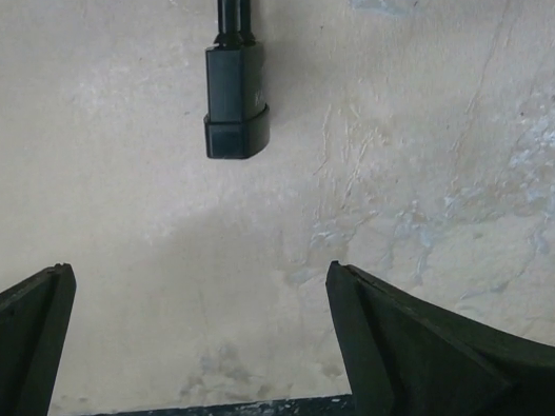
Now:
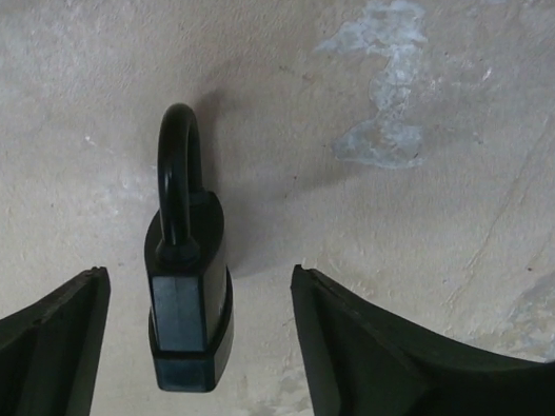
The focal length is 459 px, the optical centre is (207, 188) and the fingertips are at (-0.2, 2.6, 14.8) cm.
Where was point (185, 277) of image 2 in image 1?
[232, 50]
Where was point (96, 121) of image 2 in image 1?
out of view
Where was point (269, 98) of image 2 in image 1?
out of view
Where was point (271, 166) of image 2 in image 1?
[303, 18]
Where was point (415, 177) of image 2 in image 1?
[416, 24]
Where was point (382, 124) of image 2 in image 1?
out of view
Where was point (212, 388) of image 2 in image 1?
[249, 155]
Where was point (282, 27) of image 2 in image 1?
out of view
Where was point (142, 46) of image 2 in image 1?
out of view
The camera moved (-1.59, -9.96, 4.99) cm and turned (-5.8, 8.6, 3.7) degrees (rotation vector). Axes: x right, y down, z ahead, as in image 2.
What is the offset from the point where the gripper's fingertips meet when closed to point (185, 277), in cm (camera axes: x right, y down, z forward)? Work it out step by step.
Match in image 1: (232, 50)
Lens distortion: small
With the camera's turn undone = (232, 50) rotated by (5.8, -8.6, -3.7) degrees = (152, -2)
Shift in y = -2 - 277 = -279 px
Pixels from centre = -2 - 188 = -190 px
Depth = (focal length * move down - pixels from centre * move ahead) / shift = (459 * (-9.96) - (-190) * 4.99) / (-279) = (-4571.64 - (-948.1)) / (-279) = -3623.54 / (-279) = 13.0 cm
Right of the camera = (x - centre x) * depth / focal length = (185 - 207) * 13.0 / 459 = -0.6 cm
Down from the camera = (y - centre y) * depth / focal length = (277 - 188) * 13.0 / 459 = 2.5 cm
From the fingertips = (right, down, depth) - fingertips = (-0.6, 2.5, 13.0) - (-0.2, 2.6, 14.8) = (-0.4, -0.1, -1.8) cm
If I closed now, would that point be between the fingertips? maybe
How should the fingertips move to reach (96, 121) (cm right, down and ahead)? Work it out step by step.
Match in image 1: out of view, so can't triangulate
Depth by eye ≈ 16.5 cm
Right of the camera = (x - centre x) * depth / focal length = (96 - 207) * 16.5 / 459 = -4.0 cm
Down from the camera = (y - centre y) * depth / focal length = (121 - 188) * 16.5 / 459 = -2.4 cm
From the fingertips = (right, down, depth) - fingertips = (-4.0, -2.4, 16.5) - (-0.2, 2.6, 14.8) = (-3.8, -5.0, 1.7) cm
If I closed now, would that point be between the fingertips? no
